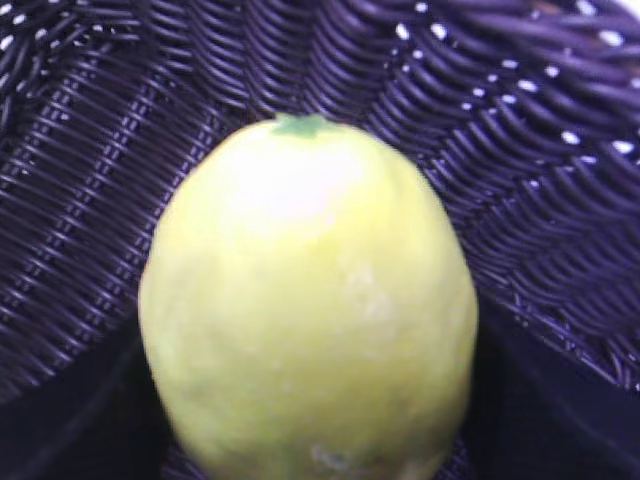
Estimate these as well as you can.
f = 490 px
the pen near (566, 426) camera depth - No pen in view
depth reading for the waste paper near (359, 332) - Can't see any waste paper
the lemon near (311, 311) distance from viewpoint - 0.069 meters
